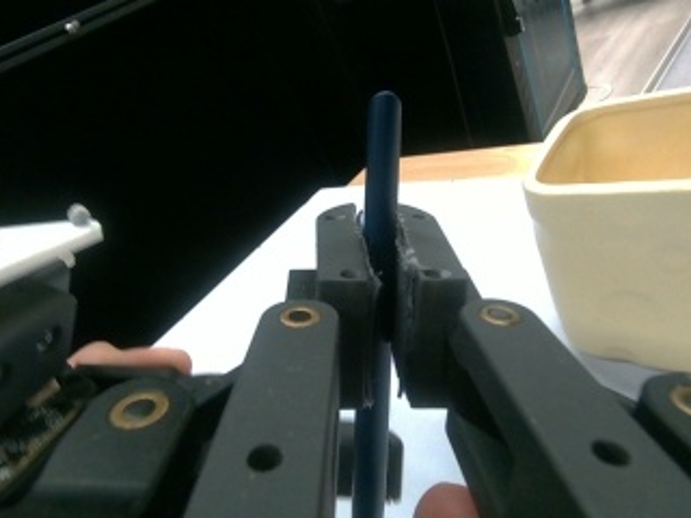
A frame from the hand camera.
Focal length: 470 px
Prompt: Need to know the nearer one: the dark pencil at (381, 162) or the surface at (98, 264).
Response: the dark pencil at (381, 162)

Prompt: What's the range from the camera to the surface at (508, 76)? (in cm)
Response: 139.9 centimetres

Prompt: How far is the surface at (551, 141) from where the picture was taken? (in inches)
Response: 9.1 inches

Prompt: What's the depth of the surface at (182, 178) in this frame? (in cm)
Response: 116.0 centimetres

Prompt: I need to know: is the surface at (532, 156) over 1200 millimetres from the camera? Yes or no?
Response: no

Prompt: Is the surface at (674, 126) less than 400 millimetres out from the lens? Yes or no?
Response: yes

